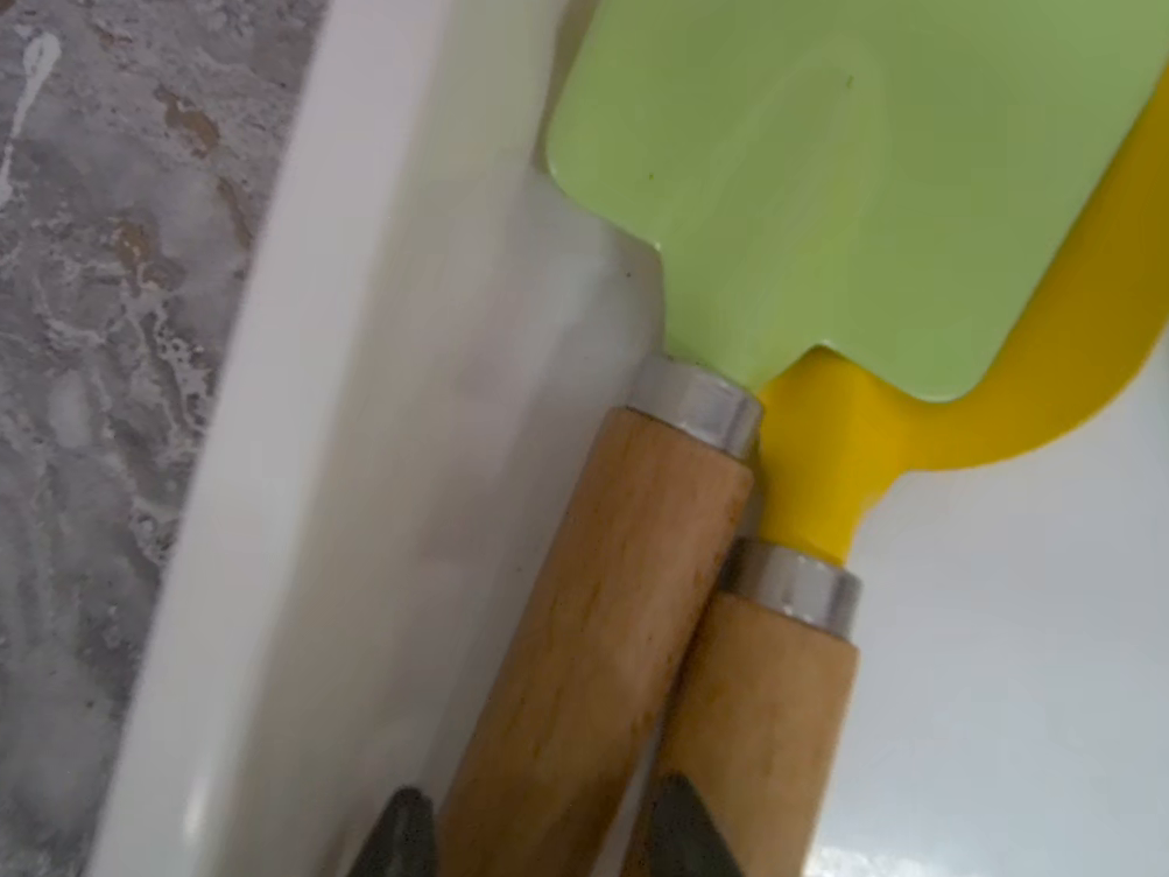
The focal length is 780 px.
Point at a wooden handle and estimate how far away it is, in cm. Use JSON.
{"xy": [657, 505], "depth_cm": 9.9}
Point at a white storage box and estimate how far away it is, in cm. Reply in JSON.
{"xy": [1108, 869], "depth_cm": 12.2}
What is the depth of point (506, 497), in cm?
11.7
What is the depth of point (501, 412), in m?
0.116
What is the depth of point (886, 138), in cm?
9.9
